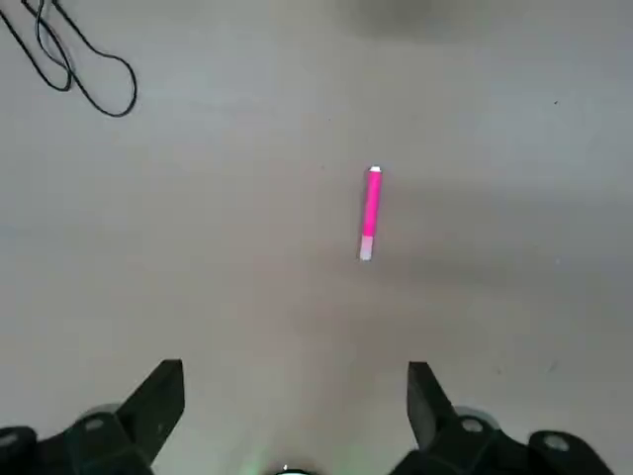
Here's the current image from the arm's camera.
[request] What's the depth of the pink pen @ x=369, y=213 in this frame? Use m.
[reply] About 0.536 meters from the camera.
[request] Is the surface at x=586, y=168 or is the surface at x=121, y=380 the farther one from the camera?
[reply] Probably the surface at x=121, y=380.
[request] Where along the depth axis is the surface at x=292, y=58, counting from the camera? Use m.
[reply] About 0.498 meters.
